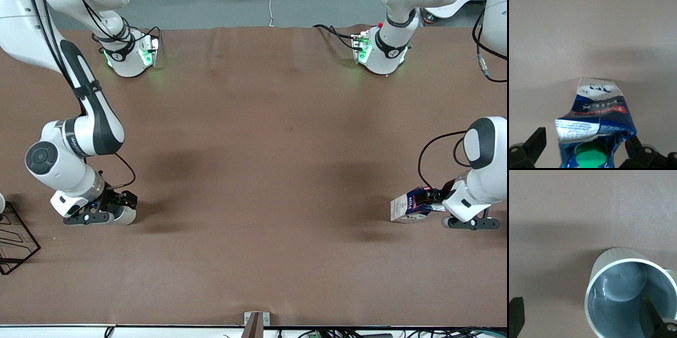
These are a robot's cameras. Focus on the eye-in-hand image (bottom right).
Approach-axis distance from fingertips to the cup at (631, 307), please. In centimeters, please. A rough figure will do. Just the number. 7
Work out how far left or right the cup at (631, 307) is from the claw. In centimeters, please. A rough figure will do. right 6
